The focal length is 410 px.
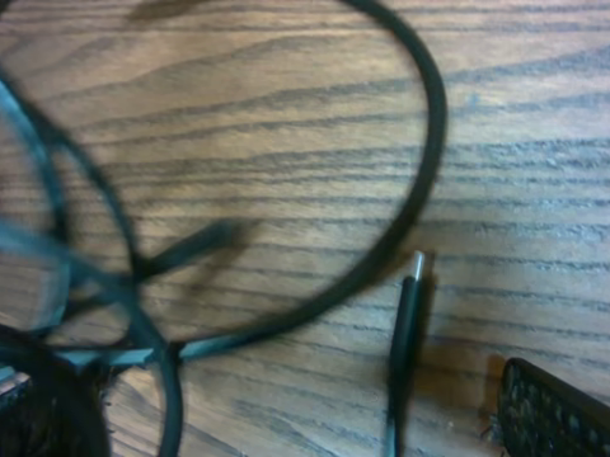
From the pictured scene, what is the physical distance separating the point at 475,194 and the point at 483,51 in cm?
4.1

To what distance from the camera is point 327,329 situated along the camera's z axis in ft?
0.398

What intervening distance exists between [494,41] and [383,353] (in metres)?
0.093

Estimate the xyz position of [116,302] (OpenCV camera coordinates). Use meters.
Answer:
(-0.068, 0.027, 0.149)

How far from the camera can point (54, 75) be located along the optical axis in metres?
0.173

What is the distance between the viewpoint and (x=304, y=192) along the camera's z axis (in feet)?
0.421

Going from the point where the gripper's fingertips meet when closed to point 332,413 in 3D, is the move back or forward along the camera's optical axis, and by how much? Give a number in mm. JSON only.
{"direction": "forward", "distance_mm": 23}

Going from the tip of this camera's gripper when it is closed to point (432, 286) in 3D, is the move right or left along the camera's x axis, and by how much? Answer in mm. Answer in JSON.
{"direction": "right", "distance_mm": 34}

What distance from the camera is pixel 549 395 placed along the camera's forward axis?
7.6 cm

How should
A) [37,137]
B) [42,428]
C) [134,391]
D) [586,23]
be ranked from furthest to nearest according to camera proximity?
1. [37,137]
2. [134,391]
3. [586,23]
4. [42,428]

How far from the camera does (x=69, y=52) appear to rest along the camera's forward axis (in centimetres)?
17.2

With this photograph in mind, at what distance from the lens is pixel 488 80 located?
11.3 cm

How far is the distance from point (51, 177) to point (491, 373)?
173mm

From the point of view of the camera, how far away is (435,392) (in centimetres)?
10.9

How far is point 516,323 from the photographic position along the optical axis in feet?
0.342

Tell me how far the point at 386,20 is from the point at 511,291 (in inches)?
3.42

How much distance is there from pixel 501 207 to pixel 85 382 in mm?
109

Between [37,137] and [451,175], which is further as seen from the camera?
[37,137]

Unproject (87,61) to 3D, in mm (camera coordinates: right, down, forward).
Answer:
(-89, -68, 167)

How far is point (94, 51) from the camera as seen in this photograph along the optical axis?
0.547ft

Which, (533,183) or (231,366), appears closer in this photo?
(533,183)

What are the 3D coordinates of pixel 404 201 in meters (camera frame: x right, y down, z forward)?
(0.028, -0.008, 0.117)

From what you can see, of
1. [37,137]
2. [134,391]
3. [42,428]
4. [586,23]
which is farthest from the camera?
[37,137]

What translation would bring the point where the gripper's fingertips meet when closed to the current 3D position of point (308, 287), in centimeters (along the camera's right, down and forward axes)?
(0.0, -1.7, 3.0)

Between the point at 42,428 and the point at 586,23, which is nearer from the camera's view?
the point at 42,428

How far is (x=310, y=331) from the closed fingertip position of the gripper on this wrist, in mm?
28

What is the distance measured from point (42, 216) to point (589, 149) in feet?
0.623
